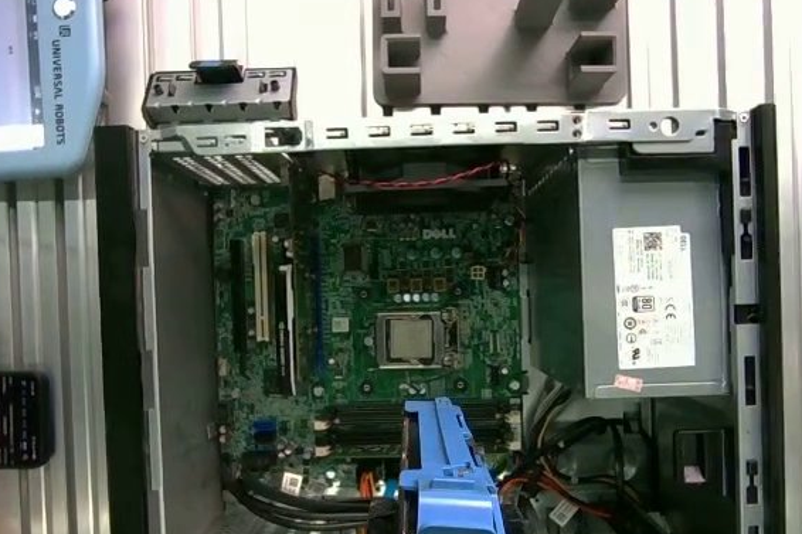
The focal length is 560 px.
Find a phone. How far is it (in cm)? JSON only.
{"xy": [2, 417], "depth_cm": 45.3}
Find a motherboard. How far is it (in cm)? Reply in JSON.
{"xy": [400, 326], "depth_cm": 44.0}
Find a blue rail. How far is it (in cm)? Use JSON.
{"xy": [451, 483], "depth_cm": 14.0}
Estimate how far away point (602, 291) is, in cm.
30.6
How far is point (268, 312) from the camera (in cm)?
43.4
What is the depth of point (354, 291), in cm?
44.6
